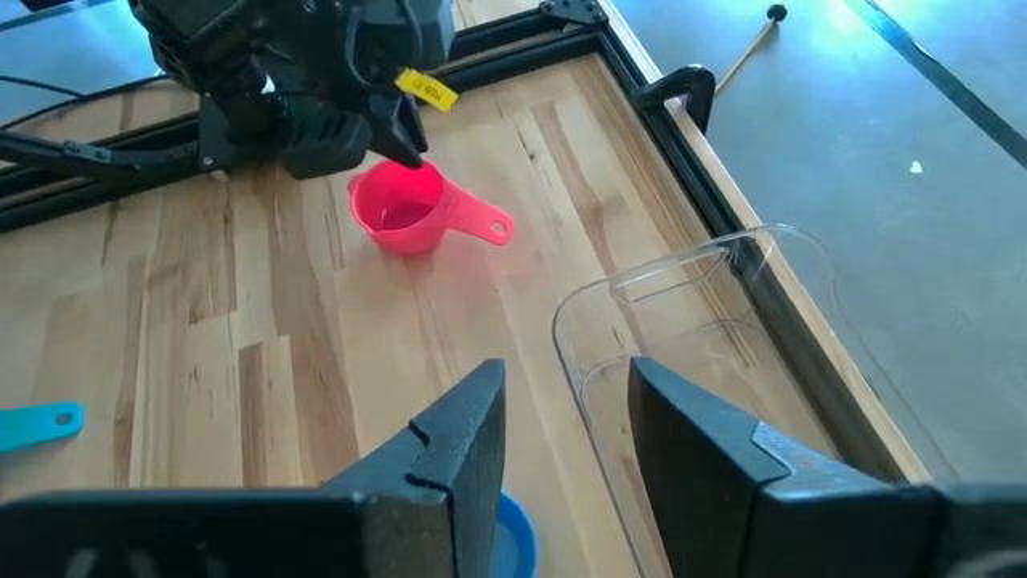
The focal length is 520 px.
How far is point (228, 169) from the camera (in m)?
0.541
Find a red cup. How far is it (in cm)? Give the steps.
Pixel: (408, 203)
Edge pixels: (350, 207), (496, 207)
Apparent size = 496 − 350 = 146 px
Physical size ≈ 12.4 cm
Depth = focal length × physical size / apparent size = 520 × 12.4 / 146 = 44.2 cm
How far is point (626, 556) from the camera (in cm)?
33.3
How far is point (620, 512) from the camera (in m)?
0.346
